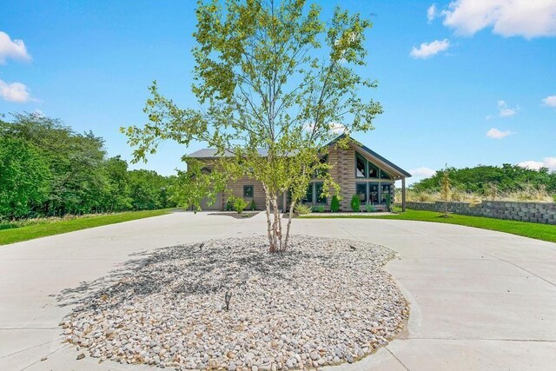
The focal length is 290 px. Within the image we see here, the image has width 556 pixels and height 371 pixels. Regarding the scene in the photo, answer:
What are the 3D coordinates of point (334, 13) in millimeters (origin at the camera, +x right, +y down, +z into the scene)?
(1278, -3923, 6500)

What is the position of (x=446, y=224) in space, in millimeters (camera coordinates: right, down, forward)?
(7971, 1844, 13445)

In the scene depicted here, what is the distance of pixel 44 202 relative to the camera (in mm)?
21844

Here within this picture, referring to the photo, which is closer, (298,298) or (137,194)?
(298,298)

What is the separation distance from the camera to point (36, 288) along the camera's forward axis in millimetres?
4914

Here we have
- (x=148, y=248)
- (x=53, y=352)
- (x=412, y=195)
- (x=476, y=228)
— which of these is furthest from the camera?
(x=412, y=195)

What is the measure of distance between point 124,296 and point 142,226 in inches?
395

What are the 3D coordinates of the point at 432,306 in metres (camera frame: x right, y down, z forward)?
(2.21, 1.73, 4.09)

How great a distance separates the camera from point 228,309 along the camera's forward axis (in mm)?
3725

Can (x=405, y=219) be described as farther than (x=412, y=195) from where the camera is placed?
No

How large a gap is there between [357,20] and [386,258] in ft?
18.0

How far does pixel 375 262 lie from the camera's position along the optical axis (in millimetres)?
6230

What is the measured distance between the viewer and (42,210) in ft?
72.4

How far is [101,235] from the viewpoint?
34.7 ft

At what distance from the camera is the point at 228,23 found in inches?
236

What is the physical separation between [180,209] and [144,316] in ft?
75.1

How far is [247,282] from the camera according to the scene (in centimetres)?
473

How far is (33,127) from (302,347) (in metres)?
31.6

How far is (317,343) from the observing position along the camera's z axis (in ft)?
9.87

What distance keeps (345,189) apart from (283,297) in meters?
17.6

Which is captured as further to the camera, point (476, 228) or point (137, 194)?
point (137, 194)

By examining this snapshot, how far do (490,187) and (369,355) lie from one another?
28.9 m

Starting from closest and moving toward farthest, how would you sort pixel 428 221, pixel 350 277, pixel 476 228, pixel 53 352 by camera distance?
1. pixel 53 352
2. pixel 350 277
3. pixel 476 228
4. pixel 428 221
